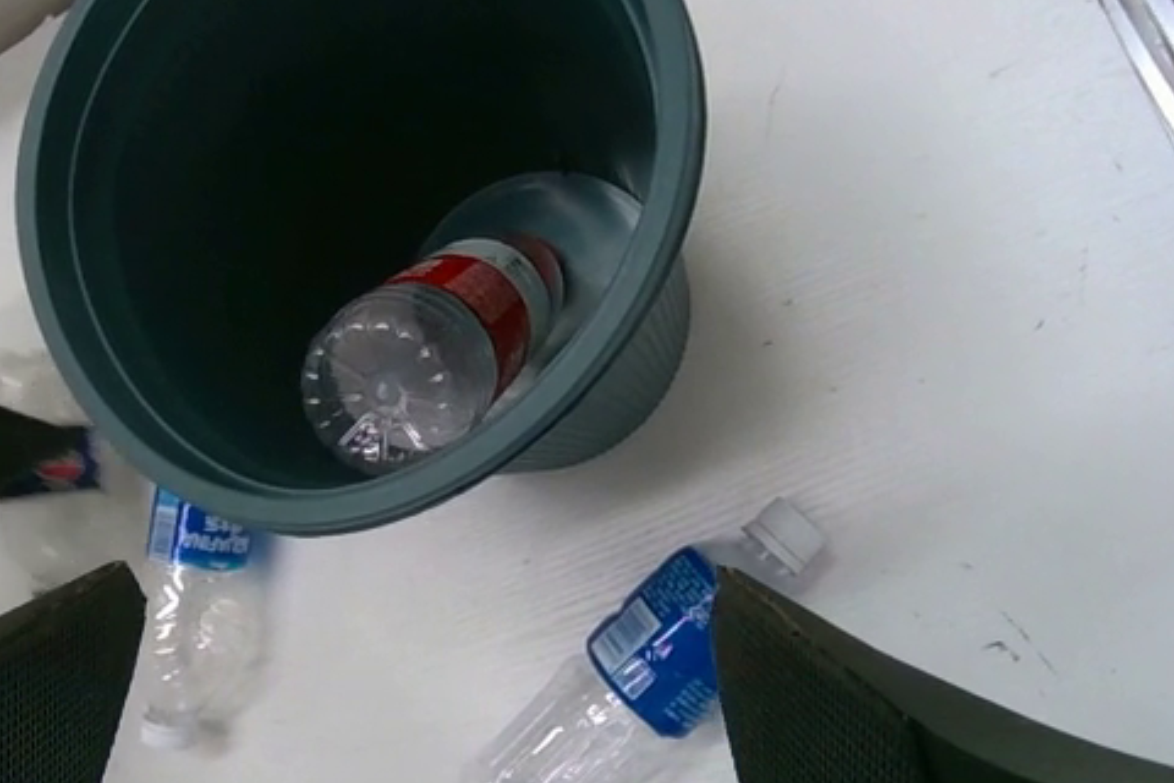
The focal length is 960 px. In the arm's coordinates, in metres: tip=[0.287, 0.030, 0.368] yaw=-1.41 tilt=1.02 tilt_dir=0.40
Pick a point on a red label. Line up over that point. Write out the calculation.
Red label: pixel (470, 280)
Going straight down, the gripper lands at: (694, 572)
Gap right in the picture ≈ -0.057 m
Gap up in the picture ≈ 0.101 m
Picture right, in the arm's axes = (cos(yaw), sin(yaw)) = (cos(-1.41), sin(-1.41)) = (0.160, -0.987)
Picture up, in the arm's axes = (-sin(yaw), cos(yaw)) = (0.987, 0.160)
Move = gap right × picture right + gap up × picture up = -0.057 × (0.160, -0.987) + 0.101 × (0.987, 0.160) = (0.091, 0.072) m
New position = tip + move = (0.287, 0.030) + (0.091, 0.072) = (0.378, 0.102) m
Distance to move = √(0.091² + 0.072²) = 0.116 m
Lined up to begin with (within 0.02 m)? 0.116 ≥ 0.02, so no
